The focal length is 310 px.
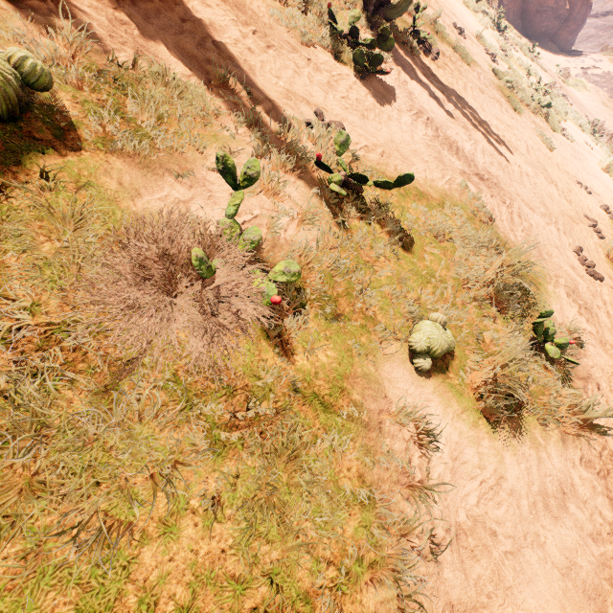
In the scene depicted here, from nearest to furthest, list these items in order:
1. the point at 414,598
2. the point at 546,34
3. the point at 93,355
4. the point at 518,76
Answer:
1. the point at 93,355
2. the point at 414,598
3. the point at 518,76
4. the point at 546,34

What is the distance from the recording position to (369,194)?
9.48 ft

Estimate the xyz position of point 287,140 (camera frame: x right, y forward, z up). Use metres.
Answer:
(-0.17, 2.77, 1.50)

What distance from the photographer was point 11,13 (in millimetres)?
1888

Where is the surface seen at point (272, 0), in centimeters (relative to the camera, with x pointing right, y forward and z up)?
(-46, 412, 411)

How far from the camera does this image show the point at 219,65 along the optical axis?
111 inches

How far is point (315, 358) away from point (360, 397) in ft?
1.21

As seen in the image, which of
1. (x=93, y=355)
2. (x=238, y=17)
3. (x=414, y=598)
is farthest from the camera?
(x=238, y=17)

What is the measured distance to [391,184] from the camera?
264 centimetres

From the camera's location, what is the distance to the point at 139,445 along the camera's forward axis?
4.14ft

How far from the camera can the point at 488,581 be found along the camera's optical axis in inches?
66.9

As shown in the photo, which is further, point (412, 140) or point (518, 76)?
point (518, 76)

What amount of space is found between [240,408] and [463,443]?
62.3 inches

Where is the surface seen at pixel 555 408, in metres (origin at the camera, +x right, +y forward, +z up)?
(2.05, 2.53, -0.84)

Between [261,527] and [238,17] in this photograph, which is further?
[238,17]

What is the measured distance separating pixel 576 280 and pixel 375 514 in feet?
16.2

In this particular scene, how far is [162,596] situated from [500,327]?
316cm

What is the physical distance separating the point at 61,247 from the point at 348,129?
10.0 feet

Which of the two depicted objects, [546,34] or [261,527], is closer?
[261,527]

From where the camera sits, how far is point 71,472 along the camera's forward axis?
3.71 ft

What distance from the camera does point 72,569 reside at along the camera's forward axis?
1032 millimetres

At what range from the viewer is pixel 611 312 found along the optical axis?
15.0 feet

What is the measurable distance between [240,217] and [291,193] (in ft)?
1.86
